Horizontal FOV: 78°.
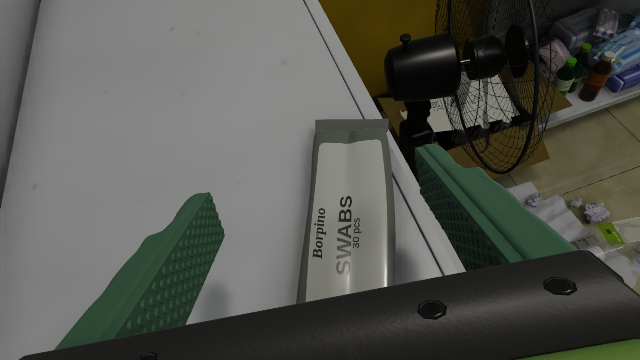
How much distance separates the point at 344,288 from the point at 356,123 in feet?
0.388

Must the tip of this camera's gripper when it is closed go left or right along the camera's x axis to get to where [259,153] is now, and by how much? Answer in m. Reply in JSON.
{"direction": "left", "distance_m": 0.042}

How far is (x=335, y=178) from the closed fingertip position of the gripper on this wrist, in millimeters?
62

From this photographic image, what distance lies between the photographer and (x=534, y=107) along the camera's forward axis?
554mm

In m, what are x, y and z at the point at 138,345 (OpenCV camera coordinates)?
(-0.034, 0.031, 0.074)

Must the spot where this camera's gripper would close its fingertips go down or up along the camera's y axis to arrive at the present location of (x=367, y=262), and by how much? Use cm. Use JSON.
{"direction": "down", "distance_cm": 3.8}

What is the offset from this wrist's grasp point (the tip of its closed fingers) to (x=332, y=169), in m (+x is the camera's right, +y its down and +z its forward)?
(0.010, -0.013, 0.065)

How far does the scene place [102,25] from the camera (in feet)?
1.366

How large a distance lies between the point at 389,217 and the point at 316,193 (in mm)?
47

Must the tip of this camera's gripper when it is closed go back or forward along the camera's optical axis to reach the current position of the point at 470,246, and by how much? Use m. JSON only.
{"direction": "back", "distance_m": 0.066}

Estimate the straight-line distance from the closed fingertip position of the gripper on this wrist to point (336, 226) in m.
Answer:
0.048

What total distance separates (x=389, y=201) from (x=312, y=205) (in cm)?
4.5

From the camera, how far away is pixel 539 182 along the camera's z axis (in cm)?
150.1

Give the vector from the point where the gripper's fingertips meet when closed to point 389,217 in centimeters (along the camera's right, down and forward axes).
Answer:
(4.1, 1.5, 3.9)

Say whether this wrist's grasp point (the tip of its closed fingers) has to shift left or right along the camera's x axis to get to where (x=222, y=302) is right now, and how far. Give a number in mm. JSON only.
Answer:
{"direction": "left", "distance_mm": 55}

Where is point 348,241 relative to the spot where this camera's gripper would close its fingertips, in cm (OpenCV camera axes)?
(1.8, 2.8, 3.6)

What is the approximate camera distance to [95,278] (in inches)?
10.03

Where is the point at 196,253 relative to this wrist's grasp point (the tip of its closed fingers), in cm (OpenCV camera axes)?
(-4.6, 2.2, -3.2)

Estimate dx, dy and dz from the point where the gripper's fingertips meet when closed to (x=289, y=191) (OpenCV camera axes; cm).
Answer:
(-1.8, 0.1, 7.9)

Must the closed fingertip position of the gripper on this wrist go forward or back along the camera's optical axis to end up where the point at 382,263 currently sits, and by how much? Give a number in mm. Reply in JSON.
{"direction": "forward", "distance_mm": 26}
